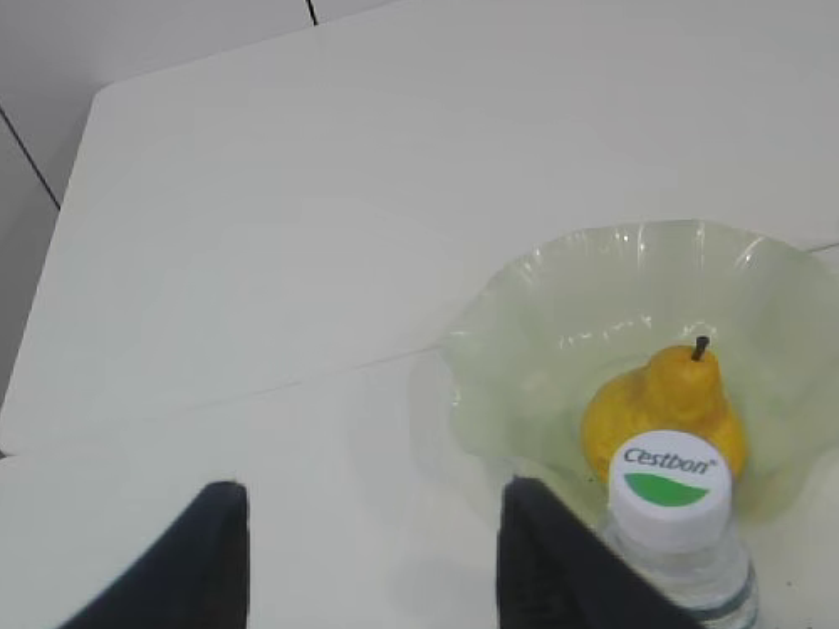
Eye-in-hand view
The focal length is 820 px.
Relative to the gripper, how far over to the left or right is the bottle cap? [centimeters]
8.3 to the right
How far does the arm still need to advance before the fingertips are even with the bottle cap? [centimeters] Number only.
9.6
